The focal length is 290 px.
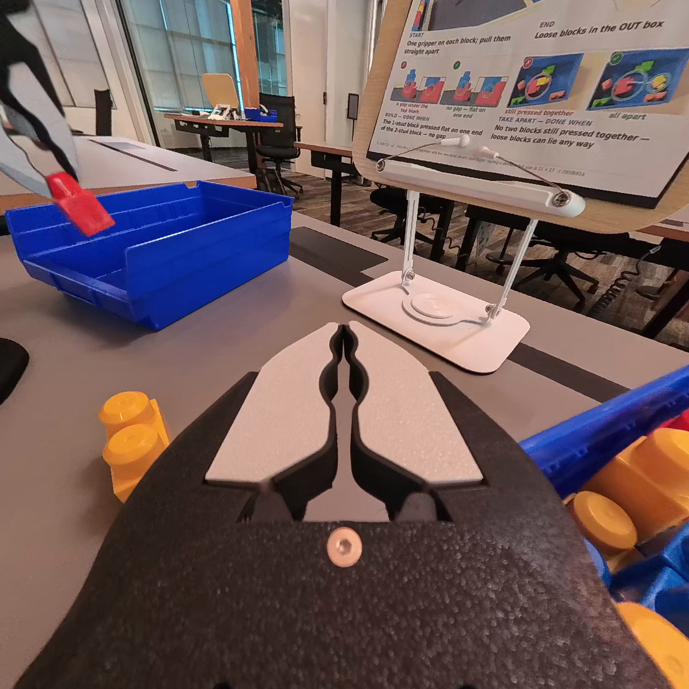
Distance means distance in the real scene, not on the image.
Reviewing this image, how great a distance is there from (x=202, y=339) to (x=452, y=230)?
3418 mm

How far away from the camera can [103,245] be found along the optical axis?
420 mm

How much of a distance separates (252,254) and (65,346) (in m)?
0.241

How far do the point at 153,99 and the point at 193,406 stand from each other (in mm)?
6764

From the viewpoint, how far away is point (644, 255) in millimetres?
1119

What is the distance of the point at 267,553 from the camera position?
49 mm

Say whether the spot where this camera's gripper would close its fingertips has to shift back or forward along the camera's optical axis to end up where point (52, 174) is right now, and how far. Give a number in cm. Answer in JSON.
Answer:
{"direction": "forward", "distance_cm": 14.0}

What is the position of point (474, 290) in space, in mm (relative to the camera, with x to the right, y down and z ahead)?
(211, -88, 470)

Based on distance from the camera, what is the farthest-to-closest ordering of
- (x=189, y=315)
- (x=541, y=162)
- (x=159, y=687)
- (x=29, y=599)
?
(x=189, y=315), (x=541, y=162), (x=29, y=599), (x=159, y=687)

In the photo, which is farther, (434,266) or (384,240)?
(384,240)

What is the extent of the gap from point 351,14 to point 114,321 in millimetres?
5825

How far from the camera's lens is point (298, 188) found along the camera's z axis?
4339 mm

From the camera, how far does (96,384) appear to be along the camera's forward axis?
0.885ft

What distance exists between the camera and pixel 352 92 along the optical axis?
4.549 m

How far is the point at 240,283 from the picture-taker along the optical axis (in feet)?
1.419

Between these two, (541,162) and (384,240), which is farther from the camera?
(384,240)

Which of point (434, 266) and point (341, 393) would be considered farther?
point (434, 266)

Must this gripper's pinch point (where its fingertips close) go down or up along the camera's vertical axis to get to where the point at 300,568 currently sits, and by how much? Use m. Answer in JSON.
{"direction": "down", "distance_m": 0.045}

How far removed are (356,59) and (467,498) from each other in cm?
607.2

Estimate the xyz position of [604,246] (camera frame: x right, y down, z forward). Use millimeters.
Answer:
(1122, -424, 1249)

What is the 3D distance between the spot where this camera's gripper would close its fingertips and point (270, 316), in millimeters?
253

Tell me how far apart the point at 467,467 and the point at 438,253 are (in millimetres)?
2197

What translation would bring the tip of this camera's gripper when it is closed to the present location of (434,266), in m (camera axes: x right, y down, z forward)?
(0.169, -0.138, 0.398)

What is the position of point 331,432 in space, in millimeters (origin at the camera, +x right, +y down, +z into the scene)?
(-3, 23, 75)

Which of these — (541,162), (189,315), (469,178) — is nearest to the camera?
(541,162)

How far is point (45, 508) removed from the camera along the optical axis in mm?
186

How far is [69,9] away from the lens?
4.235 metres
